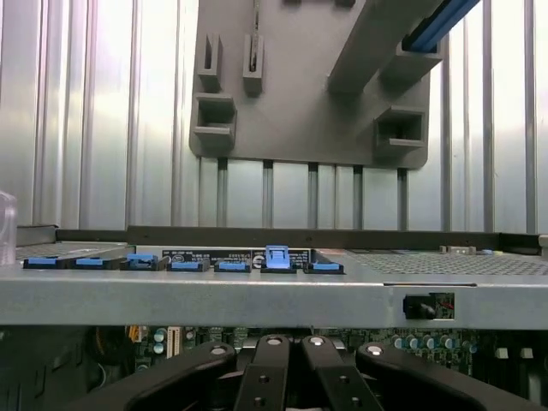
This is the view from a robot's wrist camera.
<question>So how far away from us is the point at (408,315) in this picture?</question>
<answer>Looks like 0.125 meters.</answer>
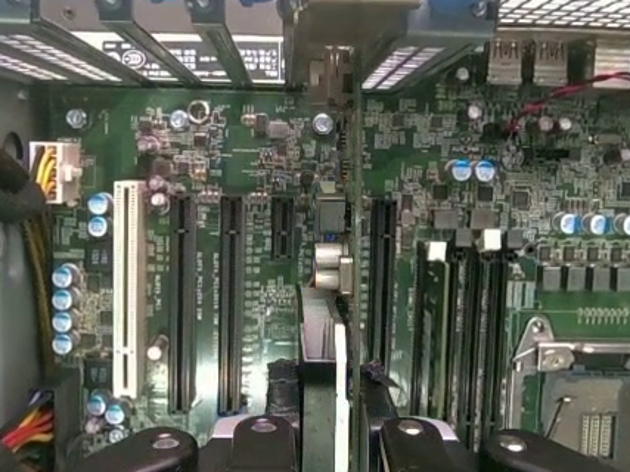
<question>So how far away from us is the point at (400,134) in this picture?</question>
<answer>Looks like 0.237 meters.</answer>
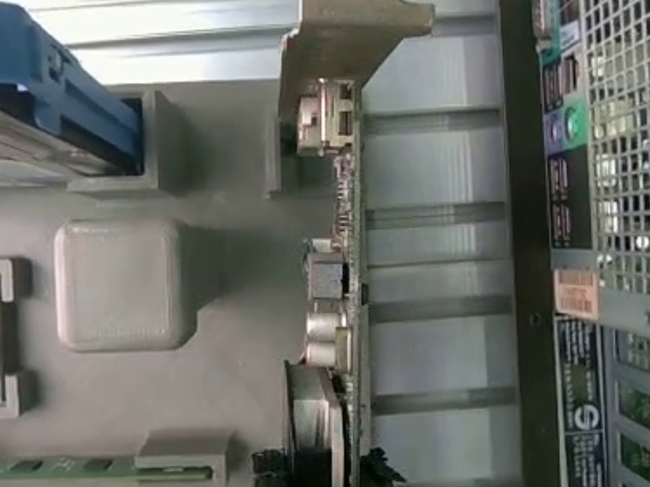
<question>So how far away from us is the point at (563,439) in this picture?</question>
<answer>Looks like 0.282 meters.</answer>
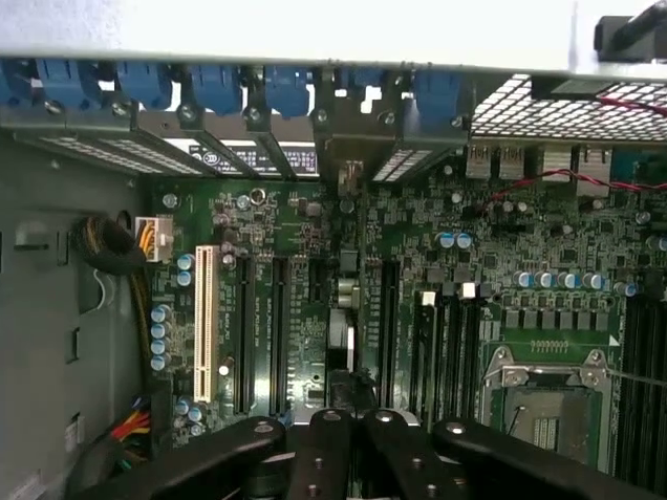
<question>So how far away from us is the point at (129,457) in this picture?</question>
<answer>Looks like 0.198 meters.</answer>
